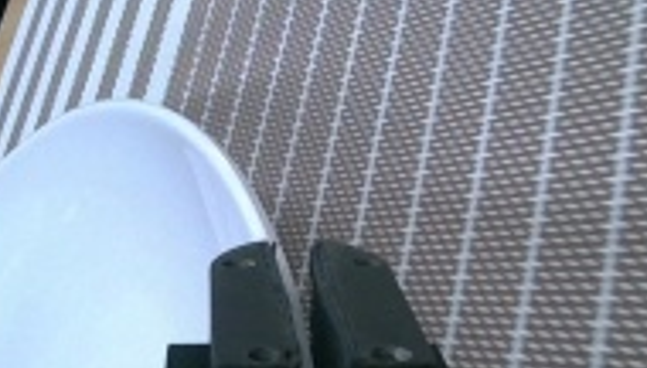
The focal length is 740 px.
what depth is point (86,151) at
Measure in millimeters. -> 197 millimetres or so.
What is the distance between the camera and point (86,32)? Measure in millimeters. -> 293 millimetres.
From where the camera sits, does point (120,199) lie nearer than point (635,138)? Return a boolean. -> False
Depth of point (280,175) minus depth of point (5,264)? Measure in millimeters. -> Looks like -38 millimetres.
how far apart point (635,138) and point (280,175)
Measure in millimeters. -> Roughly 79 millimetres in a straight line.
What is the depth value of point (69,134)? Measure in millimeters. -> Approximately 198 millimetres.
